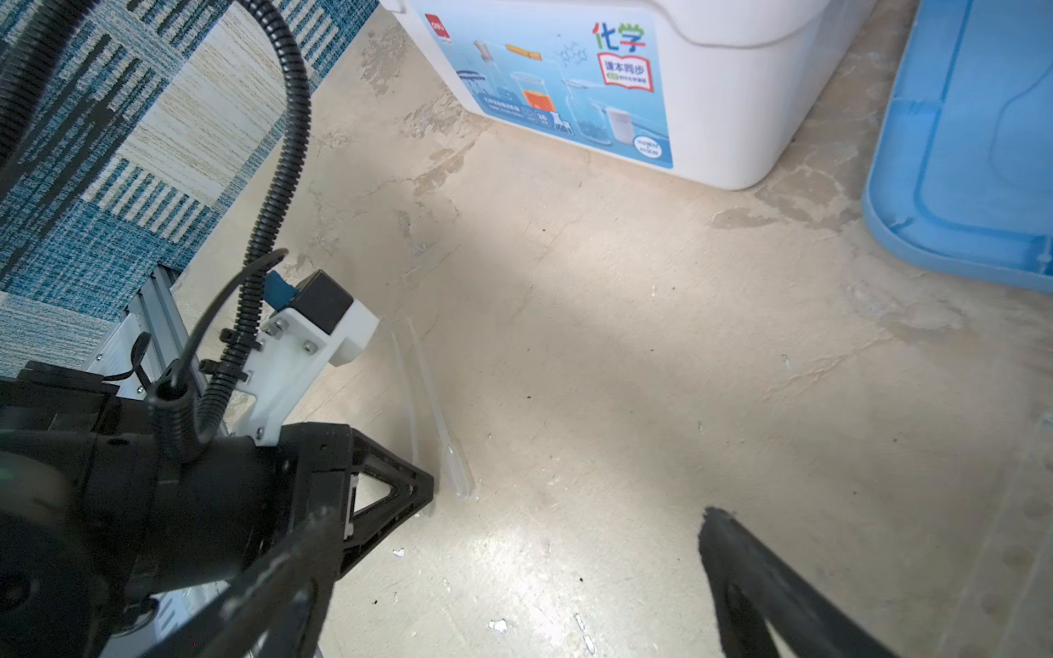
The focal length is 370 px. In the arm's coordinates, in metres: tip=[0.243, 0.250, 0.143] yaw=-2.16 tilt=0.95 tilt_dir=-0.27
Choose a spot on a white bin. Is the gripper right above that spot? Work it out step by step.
White bin: pixel (678, 85)
Where the gripper would land: (612, 516)
Gap right in the picture ≈ 0.066 m
Gap up in the picture ≈ 0.170 m
Picture right, in the arm's axes = (cos(yaw), sin(yaw)) = (cos(-2.16), sin(-2.16)) = (-0.556, -0.831)
Picture up, in the arm's axes = (-sin(yaw), cos(yaw)) = (0.831, -0.556)
Move = gap right × picture right + gap up × picture up = 0.066 × (-0.556, -0.831) + 0.170 × (0.831, -0.556) = (0.105, -0.149) m
Goal = tip + move = (0.243, 0.250) + (0.105, -0.149) = (0.348, 0.101) m
Distance to move = √(0.105² + (-0.149)²) = 0.182 m
Lined up (within 0.02 m)? 0.182 ≥ 0.02, so no
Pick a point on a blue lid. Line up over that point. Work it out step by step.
Blue lid: pixel (960, 186)
Where the gripper would land: (612, 516)
Gap right in the picture ≈ 0.186 m
Gap up in the picture ≈ 0.138 m
Picture right, in the arm's axes = (cos(yaw), sin(yaw)) = (cos(-2.16), sin(-2.16)) = (-0.556, -0.831)
Picture up, in the arm's axes = (-sin(yaw), cos(yaw)) = (0.831, -0.556)
Move = gap right × picture right + gap up × picture up = 0.186 × (-0.556, -0.831) + 0.138 × (0.831, -0.556) = (0.011, -0.231) m
Goal = tip + move = (0.243, 0.250) + (0.011, -0.231) = (0.254, 0.019) m
Distance to move = √(0.011² + (-0.231)²) = 0.231 m
Lined up before the move (within 0.02 m)? 0.231 ≥ 0.02, so no
